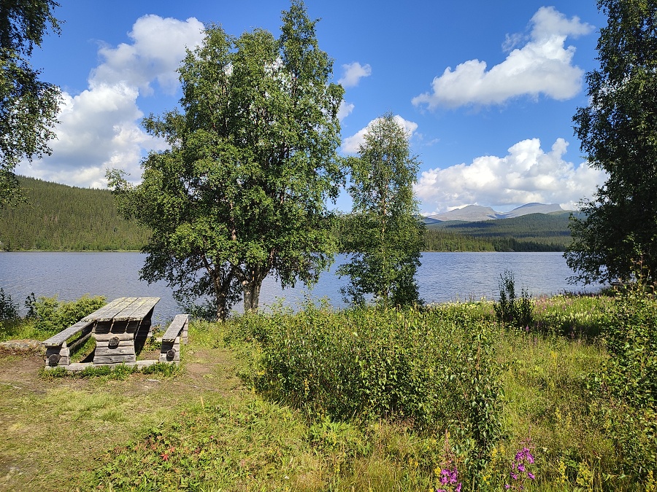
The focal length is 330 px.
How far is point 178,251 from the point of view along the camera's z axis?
1464 cm

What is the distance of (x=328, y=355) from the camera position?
641 centimetres

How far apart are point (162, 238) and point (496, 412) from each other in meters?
15.3

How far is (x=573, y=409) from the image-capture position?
566 cm

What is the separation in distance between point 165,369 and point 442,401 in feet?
21.4

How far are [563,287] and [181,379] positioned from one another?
48007 mm

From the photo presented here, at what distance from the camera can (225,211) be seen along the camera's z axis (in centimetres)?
1565

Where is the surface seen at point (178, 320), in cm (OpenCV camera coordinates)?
(-460, 229, 1013)

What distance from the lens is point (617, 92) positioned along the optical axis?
1336 centimetres

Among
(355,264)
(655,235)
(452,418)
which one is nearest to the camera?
(452,418)

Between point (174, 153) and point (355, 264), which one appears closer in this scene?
point (174, 153)

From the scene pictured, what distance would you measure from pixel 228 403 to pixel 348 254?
1319 centimetres

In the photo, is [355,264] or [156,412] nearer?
[156,412]

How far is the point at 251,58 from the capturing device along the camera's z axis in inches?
564

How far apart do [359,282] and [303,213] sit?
20.7ft

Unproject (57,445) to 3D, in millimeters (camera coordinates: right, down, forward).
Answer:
(-3943, 2908, 4801)

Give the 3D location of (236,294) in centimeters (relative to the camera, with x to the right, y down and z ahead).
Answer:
(-531, 277, 1898)

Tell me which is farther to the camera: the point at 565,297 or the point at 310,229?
the point at 565,297

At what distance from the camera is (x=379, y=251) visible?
17781 millimetres

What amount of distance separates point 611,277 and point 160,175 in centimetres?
2100

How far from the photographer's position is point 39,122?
452 inches

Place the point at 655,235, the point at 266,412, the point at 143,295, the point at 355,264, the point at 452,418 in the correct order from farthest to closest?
1. the point at 143,295
2. the point at 355,264
3. the point at 655,235
4. the point at 266,412
5. the point at 452,418

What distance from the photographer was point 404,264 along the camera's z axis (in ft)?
59.3
